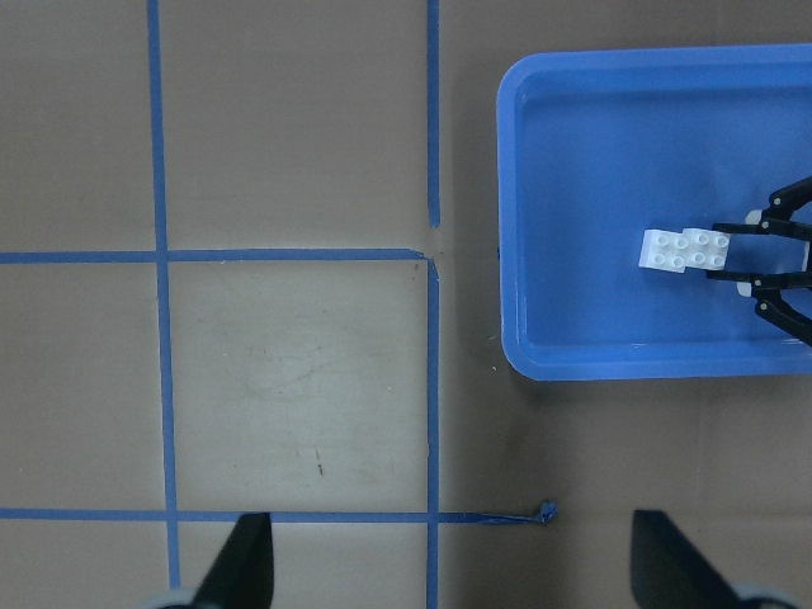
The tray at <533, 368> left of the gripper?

no

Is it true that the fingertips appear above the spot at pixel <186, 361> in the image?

No.

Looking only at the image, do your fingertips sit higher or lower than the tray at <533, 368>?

In the image, the fingertips appear lower than the tray at <533, 368>.

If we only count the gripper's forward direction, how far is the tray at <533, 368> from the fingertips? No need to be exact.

Around 33 centimetres to go.

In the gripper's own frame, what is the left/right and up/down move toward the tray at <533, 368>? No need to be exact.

The gripper should go 9 centimetres right and 3 centimetres down.

